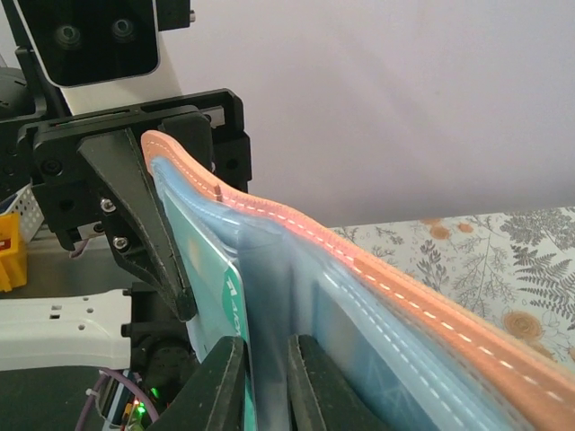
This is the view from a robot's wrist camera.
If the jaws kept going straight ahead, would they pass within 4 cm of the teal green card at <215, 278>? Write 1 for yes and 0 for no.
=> 1
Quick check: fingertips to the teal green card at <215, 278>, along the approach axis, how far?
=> 1.4 cm
